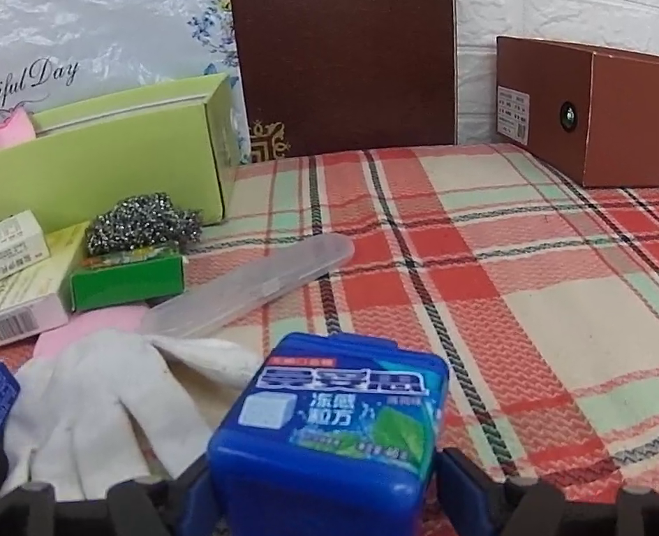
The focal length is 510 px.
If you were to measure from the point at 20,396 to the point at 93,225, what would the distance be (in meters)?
0.151

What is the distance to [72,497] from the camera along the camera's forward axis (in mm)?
158

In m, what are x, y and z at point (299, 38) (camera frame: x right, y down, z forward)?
(-0.029, -0.220, 0.462)

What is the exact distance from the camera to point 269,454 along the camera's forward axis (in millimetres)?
105

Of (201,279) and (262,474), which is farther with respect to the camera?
(201,279)

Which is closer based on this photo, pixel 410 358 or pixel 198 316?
pixel 410 358

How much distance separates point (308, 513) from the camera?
0.104m

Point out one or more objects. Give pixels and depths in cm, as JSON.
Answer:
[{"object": "brown box", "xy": [644, 115], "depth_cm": 35.2}, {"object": "blue square gum tub", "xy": [331, 451], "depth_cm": 10.4}, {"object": "plaid cloth", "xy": [610, 312], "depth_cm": 24.8}]

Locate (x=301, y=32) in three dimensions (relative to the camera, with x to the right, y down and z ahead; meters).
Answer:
(-0.026, -0.225, 0.460)

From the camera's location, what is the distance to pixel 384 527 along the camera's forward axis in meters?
0.099

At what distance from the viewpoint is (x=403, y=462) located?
10.1cm

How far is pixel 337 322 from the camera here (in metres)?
0.258

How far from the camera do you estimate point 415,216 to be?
1.172ft

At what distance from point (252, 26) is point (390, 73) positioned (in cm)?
14.0

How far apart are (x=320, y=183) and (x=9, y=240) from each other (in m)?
0.241

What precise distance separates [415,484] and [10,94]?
1.769ft

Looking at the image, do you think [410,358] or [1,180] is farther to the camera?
[1,180]

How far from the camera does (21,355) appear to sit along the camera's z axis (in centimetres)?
24.9
